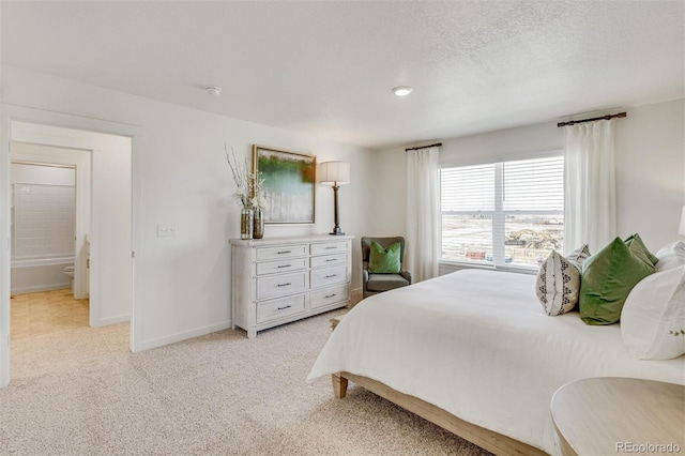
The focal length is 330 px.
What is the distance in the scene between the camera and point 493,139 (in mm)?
4230

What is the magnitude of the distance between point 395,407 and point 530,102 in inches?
116

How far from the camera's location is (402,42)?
2062 millimetres

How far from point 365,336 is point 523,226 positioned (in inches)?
118

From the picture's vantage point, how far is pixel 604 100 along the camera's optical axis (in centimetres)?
309

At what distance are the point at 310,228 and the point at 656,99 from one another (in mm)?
3855

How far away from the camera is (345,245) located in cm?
442

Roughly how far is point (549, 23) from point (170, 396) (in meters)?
3.30

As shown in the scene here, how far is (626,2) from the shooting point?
1.69 metres

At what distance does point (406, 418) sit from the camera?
2006mm

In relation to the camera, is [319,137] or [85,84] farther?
[319,137]

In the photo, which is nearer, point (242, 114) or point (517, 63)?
point (517, 63)

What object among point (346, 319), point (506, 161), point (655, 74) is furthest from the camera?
point (506, 161)

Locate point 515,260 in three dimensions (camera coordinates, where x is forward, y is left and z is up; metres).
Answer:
(4.14, -2.16, -0.41)

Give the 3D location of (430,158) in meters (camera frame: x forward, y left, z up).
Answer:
(4.71, -1.25, 0.98)

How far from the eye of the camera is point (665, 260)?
1777 millimetres

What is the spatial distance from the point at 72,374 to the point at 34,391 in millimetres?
273

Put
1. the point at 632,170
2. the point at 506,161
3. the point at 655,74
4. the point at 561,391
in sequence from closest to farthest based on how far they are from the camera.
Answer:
1. the point at 561,391
2. the point at 655,74
3. the point at 632,170
4. the point at 506,161

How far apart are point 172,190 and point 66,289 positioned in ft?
13.2

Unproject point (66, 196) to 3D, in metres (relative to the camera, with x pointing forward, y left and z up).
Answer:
(5.83, 4.84, 0.55)

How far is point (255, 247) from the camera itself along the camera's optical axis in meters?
3.41

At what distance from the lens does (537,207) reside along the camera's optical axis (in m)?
3.92

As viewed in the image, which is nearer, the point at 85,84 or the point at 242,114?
the point at 85,84
